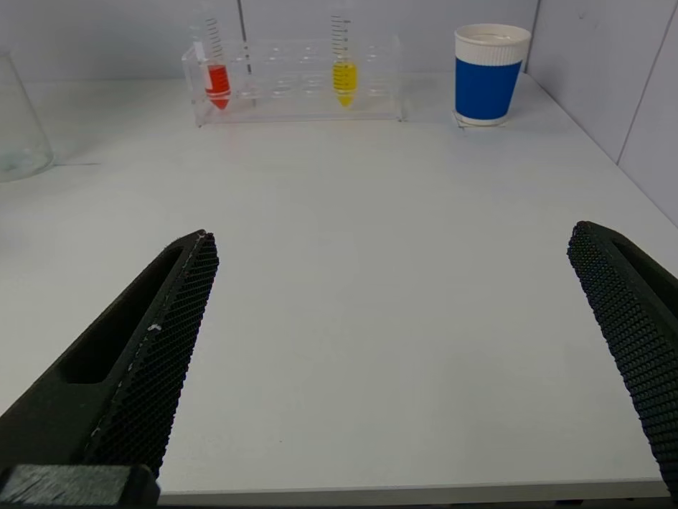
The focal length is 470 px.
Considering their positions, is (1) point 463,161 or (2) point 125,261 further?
(1) point 463,161

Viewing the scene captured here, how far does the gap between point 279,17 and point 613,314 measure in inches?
25.35

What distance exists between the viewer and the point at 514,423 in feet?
0.752

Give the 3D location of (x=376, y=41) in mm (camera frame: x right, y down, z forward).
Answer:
(52, -297, 651)

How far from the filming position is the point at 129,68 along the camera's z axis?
677mm

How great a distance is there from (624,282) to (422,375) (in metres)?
0.172

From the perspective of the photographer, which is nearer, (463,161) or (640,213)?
(640,213)

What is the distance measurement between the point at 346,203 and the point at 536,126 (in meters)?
0.259

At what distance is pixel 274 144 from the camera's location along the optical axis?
0.495 meters

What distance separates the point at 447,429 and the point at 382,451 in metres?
0.034

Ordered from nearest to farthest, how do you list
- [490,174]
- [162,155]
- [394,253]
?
[394,253], [490,174], [162,155]

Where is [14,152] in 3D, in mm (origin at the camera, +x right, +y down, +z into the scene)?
(-300, -94, 442)

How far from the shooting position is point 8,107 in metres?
0.422

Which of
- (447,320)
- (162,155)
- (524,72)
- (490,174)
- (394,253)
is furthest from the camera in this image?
(524,72)

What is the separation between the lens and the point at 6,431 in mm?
69

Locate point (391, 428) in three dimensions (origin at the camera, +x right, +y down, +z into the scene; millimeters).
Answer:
(26, 87, 231)

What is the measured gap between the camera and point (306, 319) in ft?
0.962

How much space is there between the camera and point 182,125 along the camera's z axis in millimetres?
545

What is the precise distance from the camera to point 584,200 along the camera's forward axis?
1.281ft

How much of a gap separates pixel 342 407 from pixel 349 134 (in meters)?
0.339

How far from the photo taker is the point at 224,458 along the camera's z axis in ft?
0.731

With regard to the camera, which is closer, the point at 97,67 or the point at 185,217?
the point at 185,217

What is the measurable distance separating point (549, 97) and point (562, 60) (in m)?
0.045
